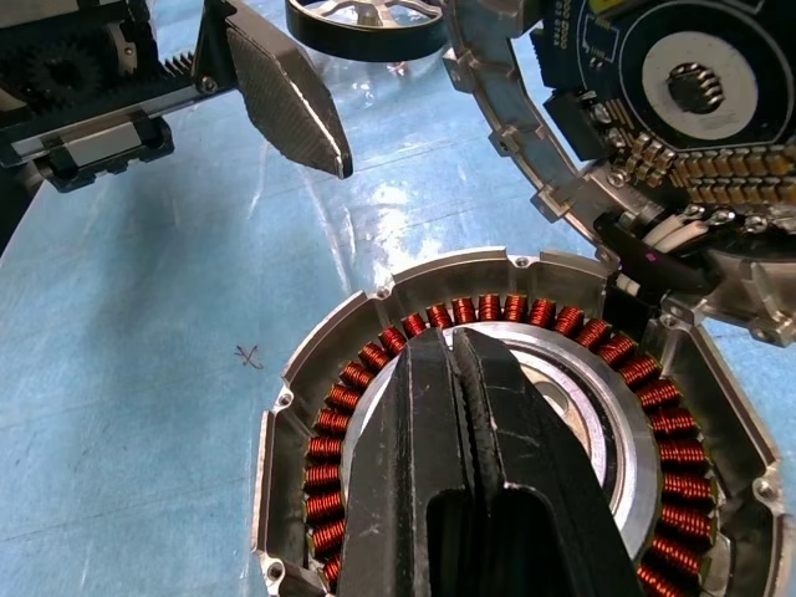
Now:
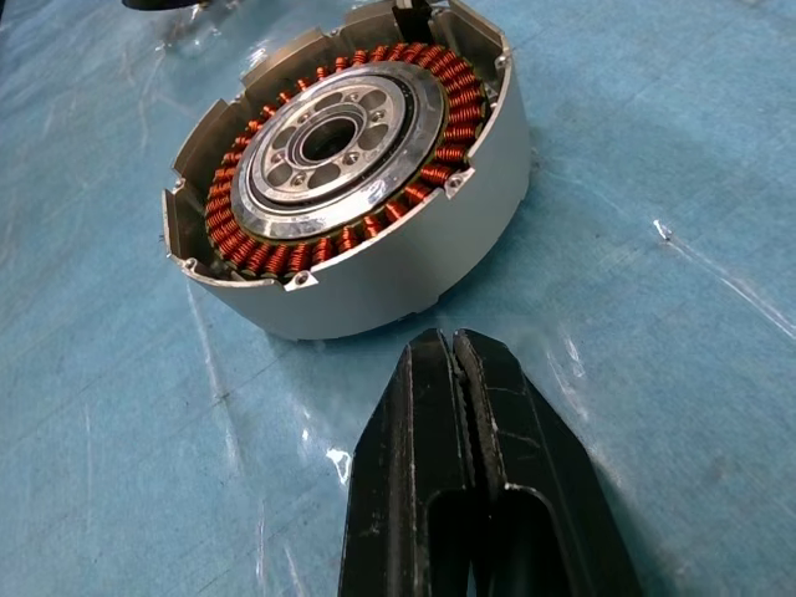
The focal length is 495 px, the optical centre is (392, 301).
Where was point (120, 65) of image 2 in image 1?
hidden
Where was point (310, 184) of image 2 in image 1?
hidden
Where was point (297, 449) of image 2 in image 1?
out of view
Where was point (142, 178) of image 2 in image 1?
[240, 252]
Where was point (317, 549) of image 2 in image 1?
out of view
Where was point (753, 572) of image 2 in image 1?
out of view
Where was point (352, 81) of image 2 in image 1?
[530, 348]
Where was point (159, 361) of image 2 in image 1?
[189, 532]
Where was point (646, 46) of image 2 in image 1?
out of view
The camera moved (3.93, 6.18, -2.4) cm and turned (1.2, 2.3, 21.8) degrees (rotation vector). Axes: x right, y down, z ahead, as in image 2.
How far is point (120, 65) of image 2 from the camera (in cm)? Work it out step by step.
Same point in image 1: hidden, so can't triangulate
Depth by eye: about 28.2 cm
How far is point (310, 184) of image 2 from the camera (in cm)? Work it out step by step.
Same point in image 1: hidden, so can't triangulate
Depth by eye: about 11.8 cm
